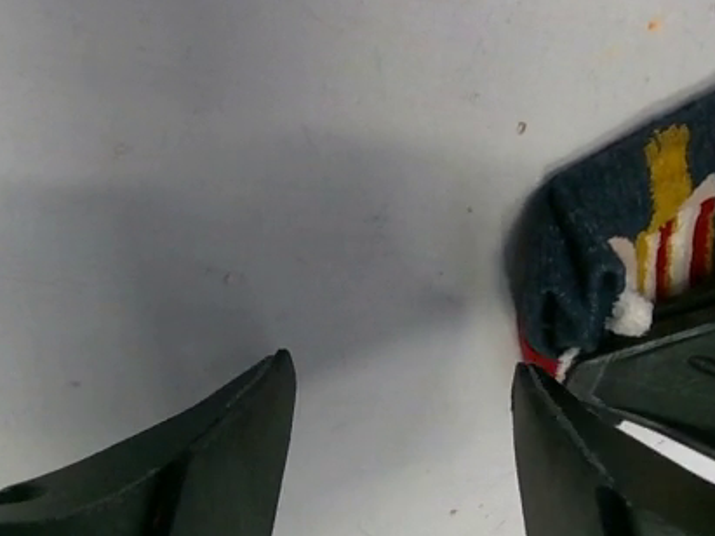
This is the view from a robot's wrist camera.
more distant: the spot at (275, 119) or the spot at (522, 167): the spot at (522, 167)
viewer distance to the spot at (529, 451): 12.0cm
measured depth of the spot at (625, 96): 16.9cm
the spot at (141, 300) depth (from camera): 13.7cm
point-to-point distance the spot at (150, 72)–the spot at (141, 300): 4.3cm
